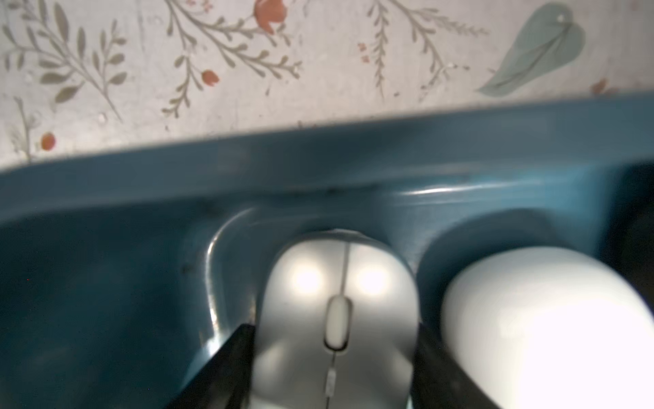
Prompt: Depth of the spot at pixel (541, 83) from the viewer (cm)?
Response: The depth of the spot at pixel (541, 83) is 7.7cm.

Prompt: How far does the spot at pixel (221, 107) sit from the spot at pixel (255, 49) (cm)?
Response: The estimated distance from the spot at pixel (221, 107) to the spot at pixel (255, 49) is 2.3cm.

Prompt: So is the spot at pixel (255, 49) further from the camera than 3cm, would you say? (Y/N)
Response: Y

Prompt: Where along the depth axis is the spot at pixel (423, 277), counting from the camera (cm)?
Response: The camera sees the spot at pixel (423, 277) at a depth of 9.1cm.

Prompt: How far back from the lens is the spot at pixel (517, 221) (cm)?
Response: The spot at pixel (517, 221) sits 8.4cm from the camera.

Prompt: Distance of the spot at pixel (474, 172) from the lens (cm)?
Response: The camera depth at the spot at pixel (474, 172) is 8.0cm.

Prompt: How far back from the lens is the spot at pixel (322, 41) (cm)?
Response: The distance from the camera to the spot at pixel (322, 41) comes out to 7.9cm.

